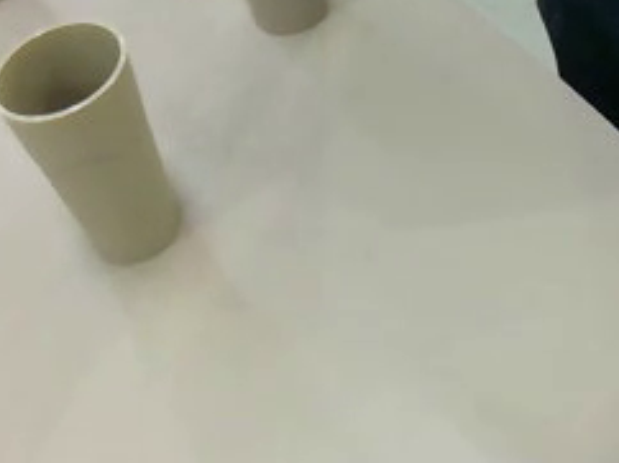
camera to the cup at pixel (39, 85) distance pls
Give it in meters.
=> 0.573 meters
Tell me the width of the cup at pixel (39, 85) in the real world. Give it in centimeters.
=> 7.3 centimeters
